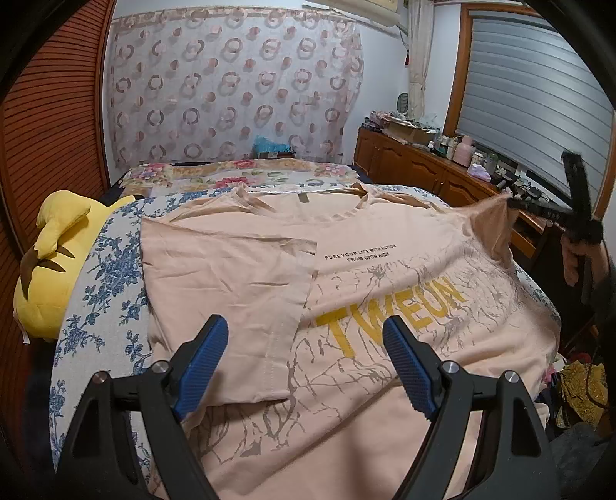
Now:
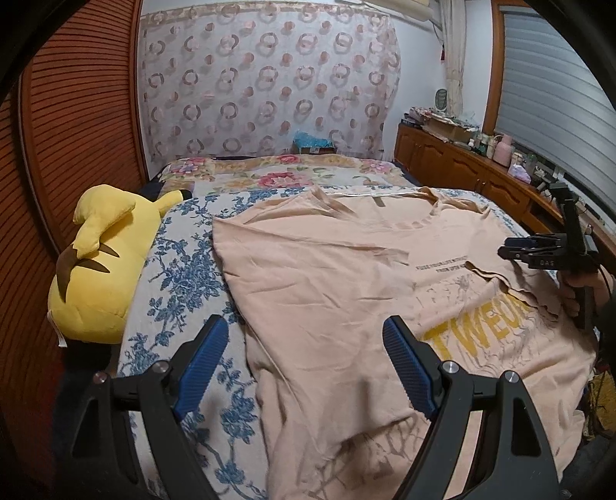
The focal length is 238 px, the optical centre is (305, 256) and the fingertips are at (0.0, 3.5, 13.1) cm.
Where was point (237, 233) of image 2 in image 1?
[162, 229]
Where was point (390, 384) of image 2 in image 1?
[267, 364]
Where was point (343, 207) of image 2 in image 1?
[262, 204]
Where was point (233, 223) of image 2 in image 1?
[159, 221]
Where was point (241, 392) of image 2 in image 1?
[141, 362]
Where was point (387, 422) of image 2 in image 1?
[256, 400]
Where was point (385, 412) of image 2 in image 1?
[254, 390]
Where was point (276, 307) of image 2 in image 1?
[176, 290]
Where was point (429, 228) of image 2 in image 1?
[351, 220]
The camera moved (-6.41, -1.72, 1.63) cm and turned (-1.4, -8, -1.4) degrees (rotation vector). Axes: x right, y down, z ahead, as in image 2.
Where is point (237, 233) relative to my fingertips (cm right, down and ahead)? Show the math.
Match in image 1: (162, 229)
Lens distortion: too large to triangulate
Depth by eye ~ 25.6 cm
Right of the camera ~ -7.6 cm
Down from the camera ~ -2.5 cm
Offset = (right, down, depth) - fingertips = (-7.6, -2.5, 25.6) - (0.0, 3.5, 13.1) = (-7.6, -6.0, 12.5) cm
Between the fingers? no
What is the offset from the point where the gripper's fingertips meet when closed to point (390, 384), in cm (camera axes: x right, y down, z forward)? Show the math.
Match in image 1: (267, 364)
Lens distortion: too large to triangulate
Depth by eye ~ 13.3 cm
Right of the camera ~ 5.6 cm
Down from the camera ~ 8.5 cm
Offset = (right, down, depth) - fingertips = (5.6, 8.5, 13.3) - (0.0, 3.5, 13.1) = (5.6, 5.0, 0.2) cm
Between the fingers? no
